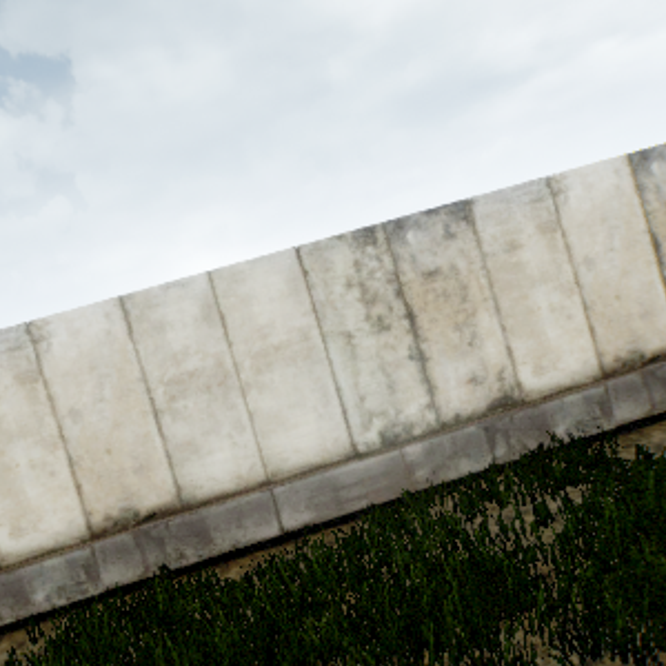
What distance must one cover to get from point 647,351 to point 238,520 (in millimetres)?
6184

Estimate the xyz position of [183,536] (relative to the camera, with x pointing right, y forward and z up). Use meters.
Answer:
(-2.00, 9.26, -2.66)

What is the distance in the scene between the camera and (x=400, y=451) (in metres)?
9.80

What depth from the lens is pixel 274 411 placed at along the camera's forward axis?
949 cm

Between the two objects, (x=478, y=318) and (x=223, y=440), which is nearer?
(x=223, y=440)

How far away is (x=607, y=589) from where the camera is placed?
20.7ft

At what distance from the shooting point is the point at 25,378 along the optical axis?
884 cm

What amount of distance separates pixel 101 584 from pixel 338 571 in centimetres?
352

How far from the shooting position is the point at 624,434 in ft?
34.6

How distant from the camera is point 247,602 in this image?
794cm

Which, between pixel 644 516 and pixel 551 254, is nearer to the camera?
pixel 644 516

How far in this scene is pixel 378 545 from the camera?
316 inches

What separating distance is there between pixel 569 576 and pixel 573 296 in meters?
4.78

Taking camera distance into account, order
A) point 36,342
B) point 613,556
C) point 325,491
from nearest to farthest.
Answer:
point 613,556, point 36,342, point 325,491

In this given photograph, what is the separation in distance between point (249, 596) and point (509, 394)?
455 cm

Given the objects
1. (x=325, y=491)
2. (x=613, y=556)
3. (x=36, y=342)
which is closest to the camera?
(x=613, y=556)

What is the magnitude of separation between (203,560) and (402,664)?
470 cm

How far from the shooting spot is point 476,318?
10004 millimetres

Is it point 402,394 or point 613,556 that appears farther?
point 402,394

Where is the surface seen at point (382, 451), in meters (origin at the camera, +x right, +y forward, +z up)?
(0.63, 9.76, -1.59)

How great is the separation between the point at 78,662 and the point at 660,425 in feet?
26.9

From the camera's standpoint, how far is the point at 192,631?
7205 millimetres

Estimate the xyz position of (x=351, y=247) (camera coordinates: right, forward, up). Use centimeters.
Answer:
(22, 963, 117)
